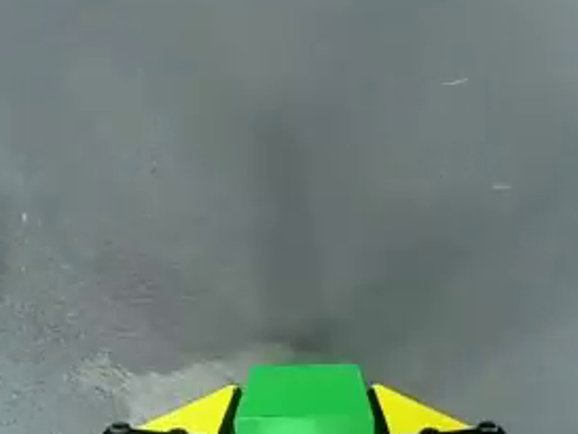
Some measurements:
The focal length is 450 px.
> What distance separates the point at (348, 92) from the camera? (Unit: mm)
approx. 117 millimeters
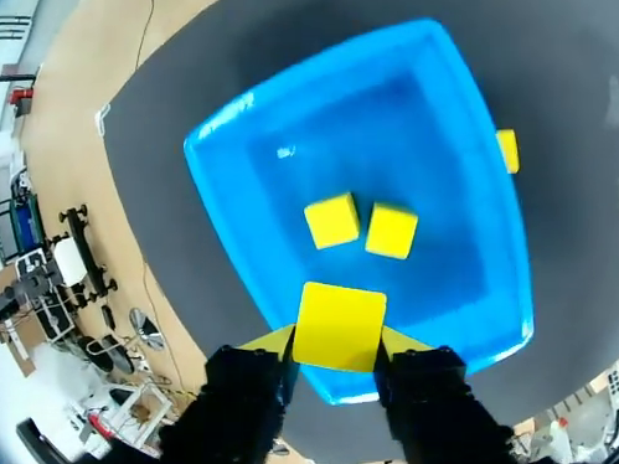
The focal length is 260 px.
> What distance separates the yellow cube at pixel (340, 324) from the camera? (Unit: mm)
approx. 94 millimeters
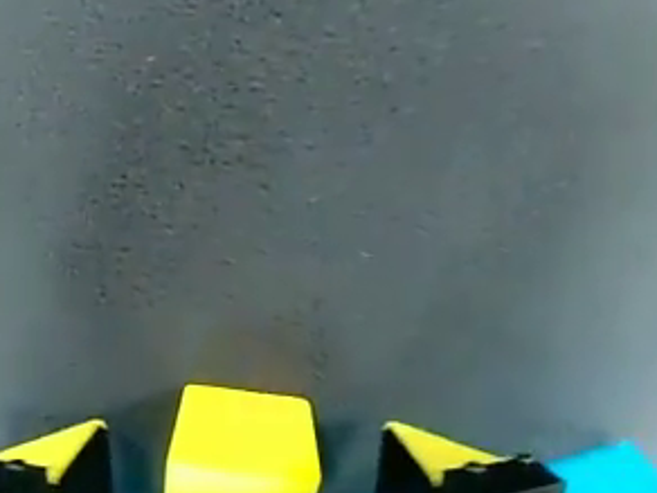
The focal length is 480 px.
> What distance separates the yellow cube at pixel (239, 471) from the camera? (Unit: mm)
approx. 83 millimeters
